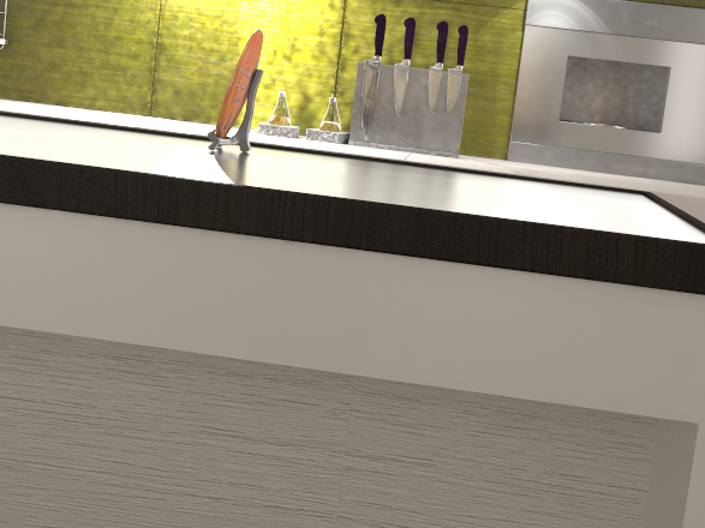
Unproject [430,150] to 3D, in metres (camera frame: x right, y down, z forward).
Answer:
(0.21, -0.30, 2.80)

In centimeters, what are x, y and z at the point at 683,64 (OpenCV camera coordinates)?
(89, -54, 283)

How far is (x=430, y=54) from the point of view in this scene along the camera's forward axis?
2.91 m

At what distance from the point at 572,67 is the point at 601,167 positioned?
0.93 ft

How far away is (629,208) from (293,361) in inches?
22.4

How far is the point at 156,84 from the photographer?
301cm

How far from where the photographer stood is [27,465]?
148cm

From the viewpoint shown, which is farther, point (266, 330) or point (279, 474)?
point (279, 474)

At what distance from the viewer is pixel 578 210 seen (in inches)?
54.1

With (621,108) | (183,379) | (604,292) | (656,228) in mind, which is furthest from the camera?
(621,108)

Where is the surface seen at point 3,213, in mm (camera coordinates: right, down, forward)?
(-396, -58, 1213)

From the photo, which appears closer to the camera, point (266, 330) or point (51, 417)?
point (266, 330)

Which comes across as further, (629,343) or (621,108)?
(621,108)

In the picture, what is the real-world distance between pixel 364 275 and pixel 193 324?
0.20m

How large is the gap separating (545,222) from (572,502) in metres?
0.42

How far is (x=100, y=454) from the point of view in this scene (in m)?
1.47

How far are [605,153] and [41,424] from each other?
187 centimetres

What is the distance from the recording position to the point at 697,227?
52.6 inches

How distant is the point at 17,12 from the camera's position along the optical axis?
302cm

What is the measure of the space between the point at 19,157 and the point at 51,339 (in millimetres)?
333

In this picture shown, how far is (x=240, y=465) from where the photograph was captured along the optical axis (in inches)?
57.0

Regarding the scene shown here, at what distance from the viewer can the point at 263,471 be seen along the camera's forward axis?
145 centimetres

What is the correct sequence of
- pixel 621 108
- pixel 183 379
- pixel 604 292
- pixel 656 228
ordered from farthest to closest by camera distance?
pixel 621 108 > pixel 183 379 > pixel 656 228 > pixel 604 292
